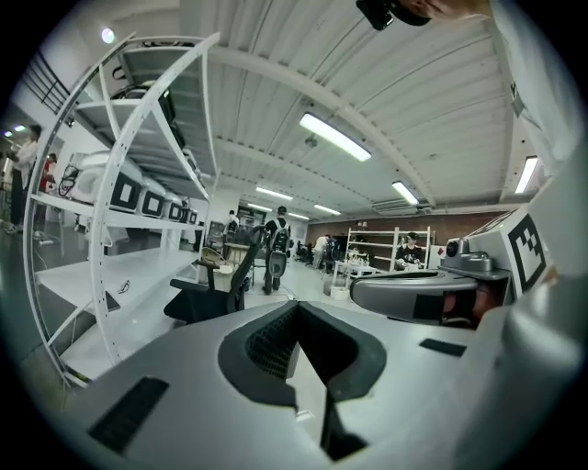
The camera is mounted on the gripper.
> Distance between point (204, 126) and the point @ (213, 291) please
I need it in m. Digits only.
1.5
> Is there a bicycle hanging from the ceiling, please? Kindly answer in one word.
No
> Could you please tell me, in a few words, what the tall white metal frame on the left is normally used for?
Storing things on shelves
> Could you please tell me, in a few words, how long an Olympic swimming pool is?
50 metres
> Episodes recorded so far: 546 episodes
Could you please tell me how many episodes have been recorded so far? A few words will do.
546 episodes
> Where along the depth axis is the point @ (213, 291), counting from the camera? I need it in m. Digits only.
1.2
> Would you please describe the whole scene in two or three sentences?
This is a wide fisheye view of a large indoor workspace with a white ribbed ceiling and bright strip lights. White metal shelving stands on the left, and several people are in the background. Dark gripper jaws and a grey surface fill the foreground.
